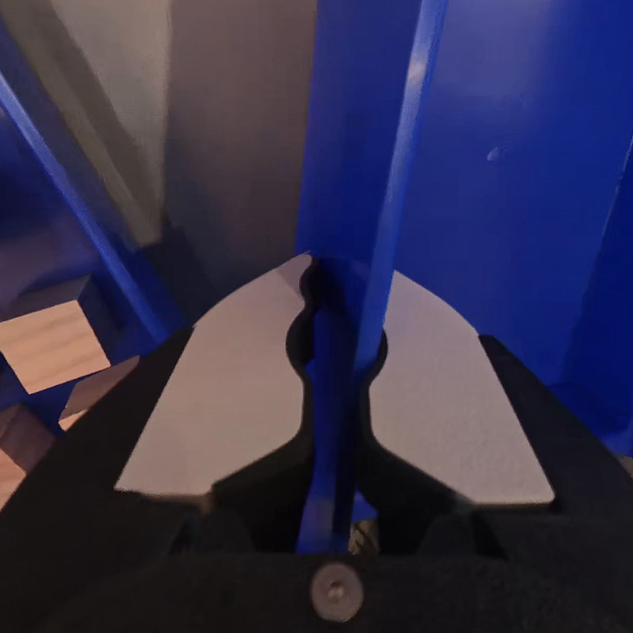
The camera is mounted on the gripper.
- Tell me which of point <481, 458> and point <330, 292> is more distant from the lens.
- point <330, 292>
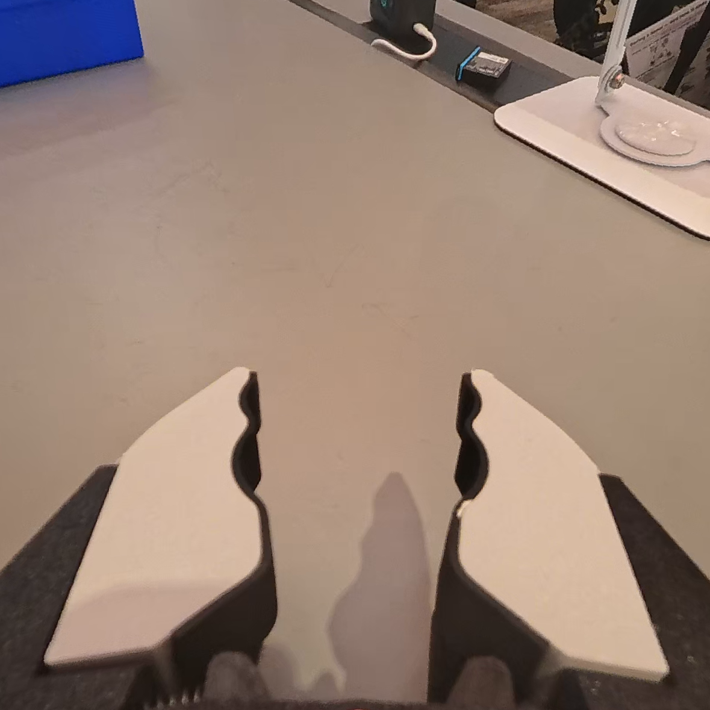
- Tell me which of point <309, 436> and point <498, 501> is more distant from the lens.
- point <309, 436>
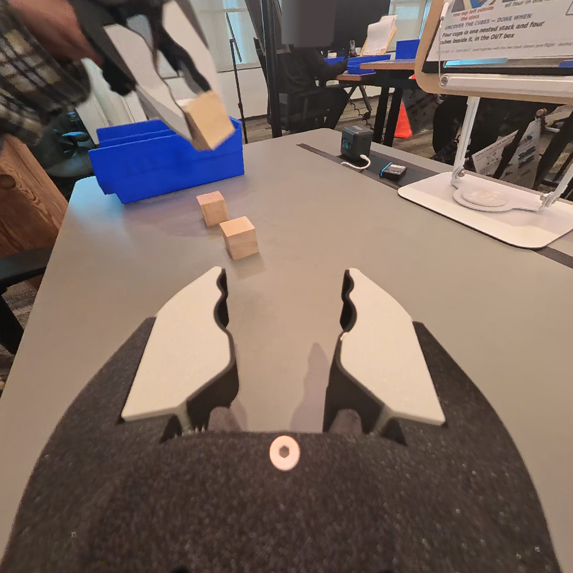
- Tell me which of point <15, 404> and point <417, 445> is more distant from the lens.
- point <15, 404>
